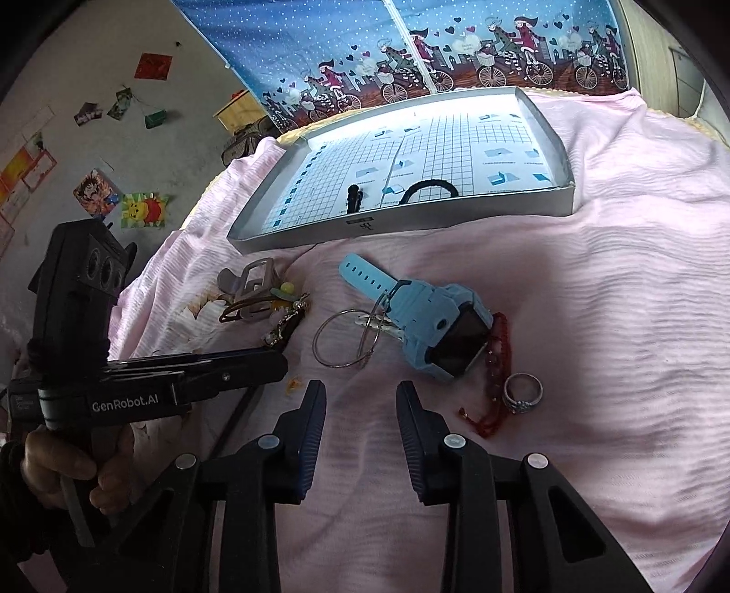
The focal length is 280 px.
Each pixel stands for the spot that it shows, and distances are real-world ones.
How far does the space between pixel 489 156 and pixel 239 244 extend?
0.28m

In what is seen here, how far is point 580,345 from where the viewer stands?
111mm

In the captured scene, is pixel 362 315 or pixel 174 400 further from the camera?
pixel 362 315

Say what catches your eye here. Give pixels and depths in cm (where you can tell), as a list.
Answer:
- silver ring (523, 392)
- red bead bracelet (494, 378)
- pink blanket (615, 283)
- blue watch (429, 329): 11.2 cm

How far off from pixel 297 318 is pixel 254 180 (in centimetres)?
31.0

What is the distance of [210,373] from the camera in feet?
0.39

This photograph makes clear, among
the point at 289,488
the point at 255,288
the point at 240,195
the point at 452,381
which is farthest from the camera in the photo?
the point at 240,195

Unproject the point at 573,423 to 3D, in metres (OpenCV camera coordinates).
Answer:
(0.096, 0.047, 0.093)

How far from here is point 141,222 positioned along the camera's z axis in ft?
4.90

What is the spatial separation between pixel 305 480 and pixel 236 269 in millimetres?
254

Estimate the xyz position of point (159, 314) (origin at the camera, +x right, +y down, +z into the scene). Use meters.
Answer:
(-0.259, -0.004, 0.296)

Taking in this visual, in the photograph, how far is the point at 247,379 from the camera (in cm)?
13.9

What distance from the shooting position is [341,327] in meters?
0.18

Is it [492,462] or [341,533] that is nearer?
[492,462]

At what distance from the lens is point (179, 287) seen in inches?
12.63

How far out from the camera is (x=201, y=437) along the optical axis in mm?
150

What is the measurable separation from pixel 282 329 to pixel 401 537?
14.6 cm

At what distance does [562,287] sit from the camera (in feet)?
0.43
